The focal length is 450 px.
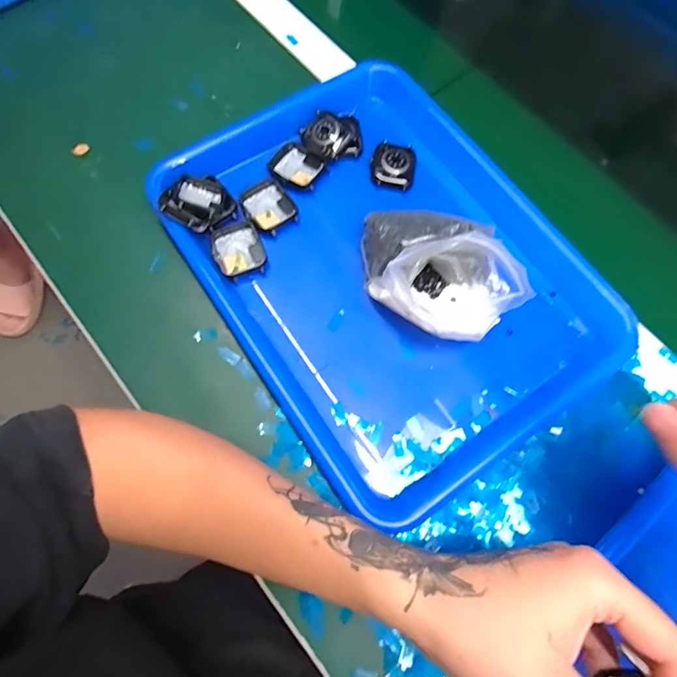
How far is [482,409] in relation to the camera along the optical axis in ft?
1.086

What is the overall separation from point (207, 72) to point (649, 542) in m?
0.526

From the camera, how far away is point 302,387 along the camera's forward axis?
13.08 inches

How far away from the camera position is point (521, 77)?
164.2cm

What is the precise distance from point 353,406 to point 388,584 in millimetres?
136

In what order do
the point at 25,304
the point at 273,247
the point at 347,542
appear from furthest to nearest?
the point at 25,304
the point at 273,247
the point at 347,542

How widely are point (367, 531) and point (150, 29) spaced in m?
0.503

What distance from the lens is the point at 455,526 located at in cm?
30.7

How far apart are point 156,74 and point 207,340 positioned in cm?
27.9

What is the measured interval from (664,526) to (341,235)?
302 millimetres

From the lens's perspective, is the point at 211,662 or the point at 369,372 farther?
the point at 211,662

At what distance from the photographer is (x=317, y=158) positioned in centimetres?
39.2

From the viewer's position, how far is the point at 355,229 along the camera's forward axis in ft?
1.220

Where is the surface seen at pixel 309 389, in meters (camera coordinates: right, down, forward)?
(-0.021, 0.038, 0.332)

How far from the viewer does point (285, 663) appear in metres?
0.381

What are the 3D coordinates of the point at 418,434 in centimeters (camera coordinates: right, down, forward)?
(5.7, 6.9, 32.5)

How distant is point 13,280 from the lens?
105.5 cm

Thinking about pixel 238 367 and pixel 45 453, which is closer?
pixel 45 453

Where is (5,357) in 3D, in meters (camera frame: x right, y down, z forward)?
(-0.818, 0.047, 1.112)

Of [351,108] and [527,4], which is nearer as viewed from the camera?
[351,108]

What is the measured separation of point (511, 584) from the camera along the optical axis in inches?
7.95

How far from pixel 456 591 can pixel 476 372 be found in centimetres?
17.0

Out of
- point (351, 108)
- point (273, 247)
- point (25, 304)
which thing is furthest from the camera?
point (25, 304)
